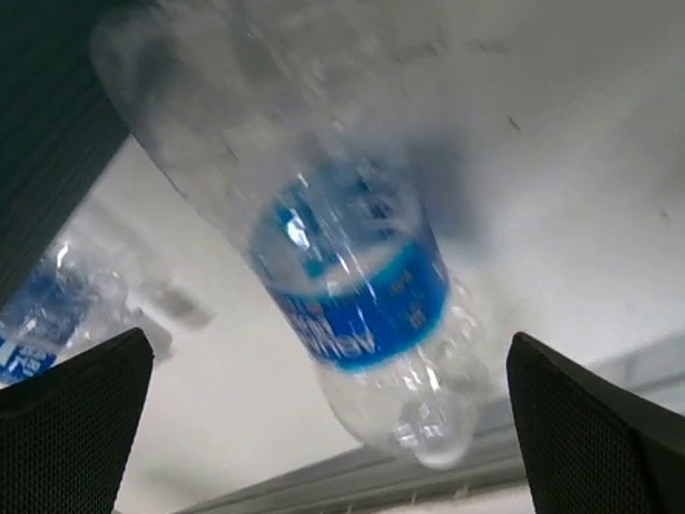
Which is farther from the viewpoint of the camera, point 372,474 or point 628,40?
point 372,474

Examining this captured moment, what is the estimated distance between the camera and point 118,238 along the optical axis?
29.5cm

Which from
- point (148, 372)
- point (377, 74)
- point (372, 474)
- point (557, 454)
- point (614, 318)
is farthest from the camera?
point (372, 474)

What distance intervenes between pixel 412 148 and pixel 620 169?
0.063 metres

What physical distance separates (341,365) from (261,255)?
0.044 metres

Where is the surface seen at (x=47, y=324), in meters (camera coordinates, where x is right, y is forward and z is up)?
(-0.171, 0.349, -0.039)

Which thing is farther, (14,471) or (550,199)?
(550,199)

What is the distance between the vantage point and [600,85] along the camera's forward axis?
0.159 metres

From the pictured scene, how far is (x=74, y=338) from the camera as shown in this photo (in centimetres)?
36.3

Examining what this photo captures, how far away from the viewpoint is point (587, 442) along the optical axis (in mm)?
97

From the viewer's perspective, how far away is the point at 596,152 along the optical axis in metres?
0.174

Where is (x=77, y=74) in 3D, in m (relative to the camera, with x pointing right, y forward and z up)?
(-0.067, 0.155, 0.046)

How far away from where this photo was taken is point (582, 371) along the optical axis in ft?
0.374

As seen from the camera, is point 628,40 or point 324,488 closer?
point 628,40

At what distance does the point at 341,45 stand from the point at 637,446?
135 mm

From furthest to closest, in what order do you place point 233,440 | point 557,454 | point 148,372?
1. point 233,440
2. point 148,372
3. point 557,454

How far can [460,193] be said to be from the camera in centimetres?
20.3

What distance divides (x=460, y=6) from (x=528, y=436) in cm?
10.8

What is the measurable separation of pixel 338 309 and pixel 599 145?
0.291ft

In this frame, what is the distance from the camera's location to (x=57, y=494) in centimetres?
10.4

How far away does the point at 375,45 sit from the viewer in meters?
0.173

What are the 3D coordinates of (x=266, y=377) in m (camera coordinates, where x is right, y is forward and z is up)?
(-0.046, 0.361, -0.072)

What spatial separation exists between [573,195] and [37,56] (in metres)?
0.153
